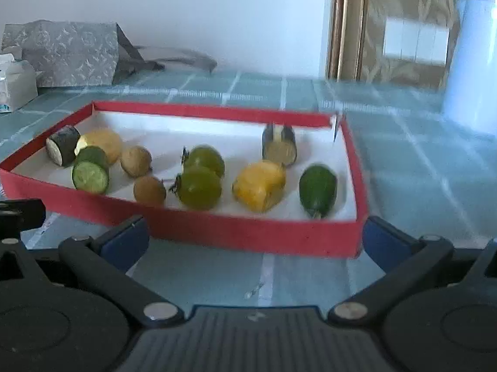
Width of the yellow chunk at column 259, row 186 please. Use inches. 1.6 inches
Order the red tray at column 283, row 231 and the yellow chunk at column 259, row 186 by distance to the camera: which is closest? the red tray
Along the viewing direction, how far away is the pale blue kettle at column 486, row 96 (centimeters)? 42.6 centimeters
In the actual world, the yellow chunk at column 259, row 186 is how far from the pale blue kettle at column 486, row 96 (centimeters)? 42.4 centimeters
